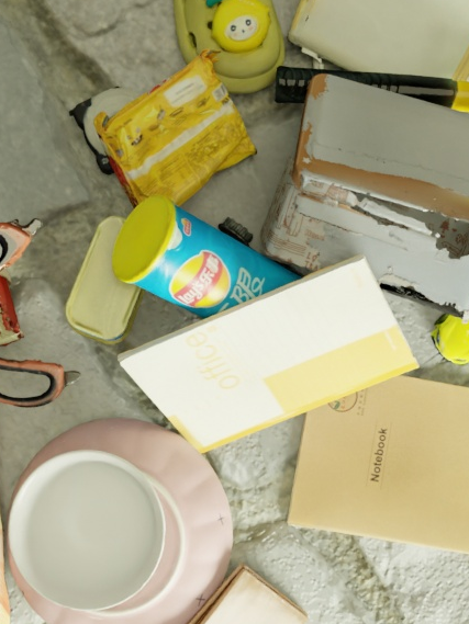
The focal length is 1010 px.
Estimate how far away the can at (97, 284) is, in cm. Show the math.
Endpoints: (123, 217), (77, 331)
Actual size ≈ 10.2 cm
Size in the image = √((123 - 77)² + (331 - 217)²) = 123 px
Distance = focal length · actual size / size in the image = 1010 · 10.2 / 123 = 83.8 cm
